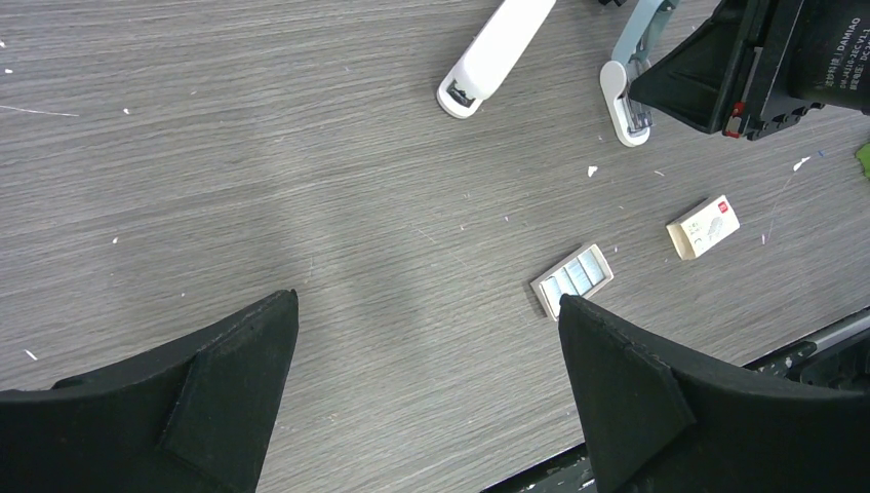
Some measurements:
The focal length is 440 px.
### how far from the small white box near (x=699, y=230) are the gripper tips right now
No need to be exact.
roughly 0.29m

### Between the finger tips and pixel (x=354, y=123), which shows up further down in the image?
the finger tips

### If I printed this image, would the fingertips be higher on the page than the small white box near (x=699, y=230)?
no

